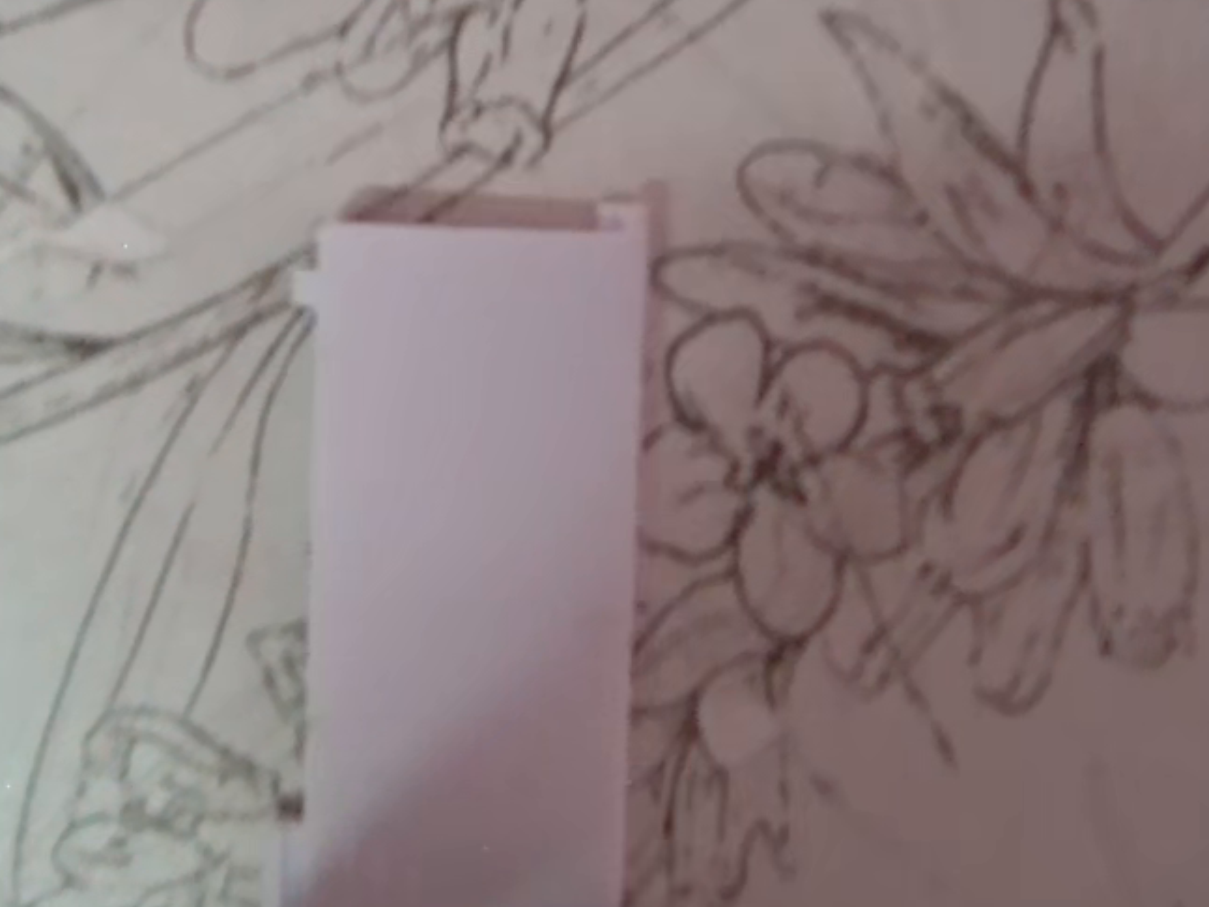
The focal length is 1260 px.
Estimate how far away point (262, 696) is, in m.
0.100
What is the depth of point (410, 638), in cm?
9.5
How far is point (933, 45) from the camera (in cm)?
9.0
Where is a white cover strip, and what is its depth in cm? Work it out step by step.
Position in the image: (471, 584)
Endpoints: (295, 830), (625, 839)
Size in the image = sqrt((625 - 295)^2 + (839 - 830)^2) = 330 px
Actual size: about 2.5 cm
Depth = focal length * actual size / size in the image = 1260 * 2.5 / 330 = 9.5 cm
